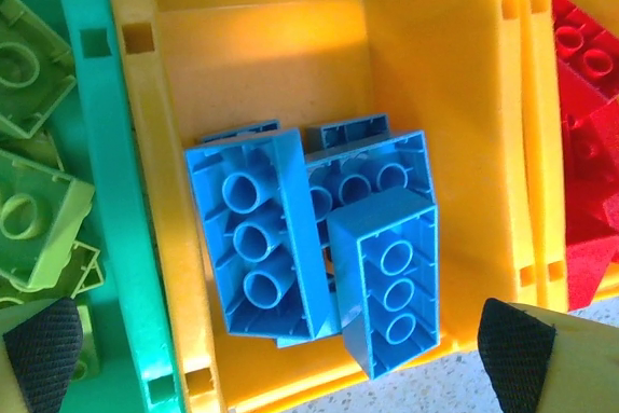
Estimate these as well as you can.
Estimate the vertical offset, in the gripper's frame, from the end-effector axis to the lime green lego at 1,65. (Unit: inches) 1.7 inches up.
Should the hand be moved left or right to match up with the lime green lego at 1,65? Left.
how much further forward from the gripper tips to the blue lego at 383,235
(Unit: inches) Around 1.8 inches.
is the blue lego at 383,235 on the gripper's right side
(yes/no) Yes.
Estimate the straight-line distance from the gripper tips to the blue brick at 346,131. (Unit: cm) Around 9.8 centimetres.
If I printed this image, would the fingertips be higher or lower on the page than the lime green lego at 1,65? Lower.
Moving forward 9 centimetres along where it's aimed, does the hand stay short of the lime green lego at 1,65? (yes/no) No.
